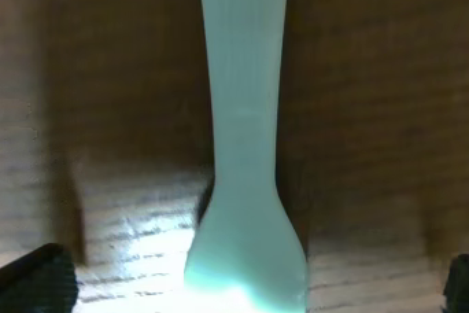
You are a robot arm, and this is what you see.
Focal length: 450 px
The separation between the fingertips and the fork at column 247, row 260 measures 0.3 in.
